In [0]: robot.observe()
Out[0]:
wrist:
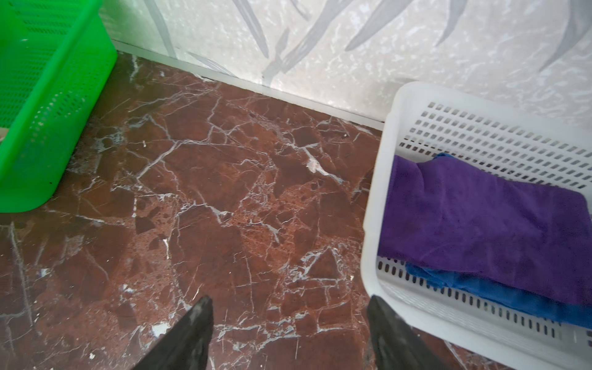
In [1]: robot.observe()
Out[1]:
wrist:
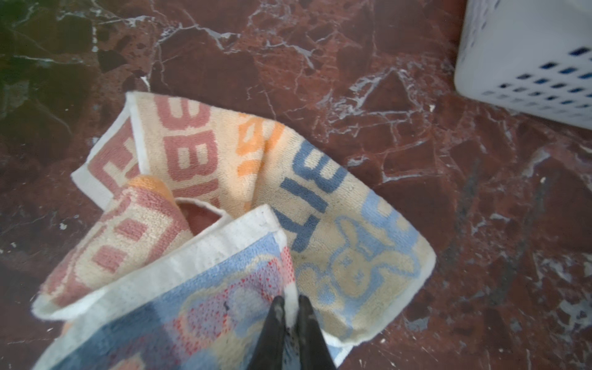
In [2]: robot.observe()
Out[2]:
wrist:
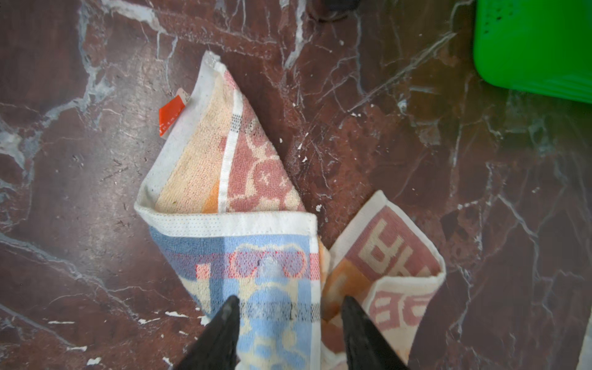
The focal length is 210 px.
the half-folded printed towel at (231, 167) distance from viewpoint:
15 centimetres.
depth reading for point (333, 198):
19 centimetres.
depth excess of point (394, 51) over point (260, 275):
5 centimetres.
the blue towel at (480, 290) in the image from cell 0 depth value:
27 centimetres.
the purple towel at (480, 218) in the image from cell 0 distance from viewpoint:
28 centimetres.
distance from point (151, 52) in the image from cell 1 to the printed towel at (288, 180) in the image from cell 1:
18 centimetres.
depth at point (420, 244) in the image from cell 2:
21 centimetres.
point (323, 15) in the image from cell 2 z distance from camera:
18 centimetres.
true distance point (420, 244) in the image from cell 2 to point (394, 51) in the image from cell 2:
18 centimetres.
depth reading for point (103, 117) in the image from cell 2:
15 centimetres.
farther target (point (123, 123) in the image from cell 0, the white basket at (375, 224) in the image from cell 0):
Point (123, 123) in the image from cell 0.
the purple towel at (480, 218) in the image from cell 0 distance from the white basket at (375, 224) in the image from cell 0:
18 centimetres.
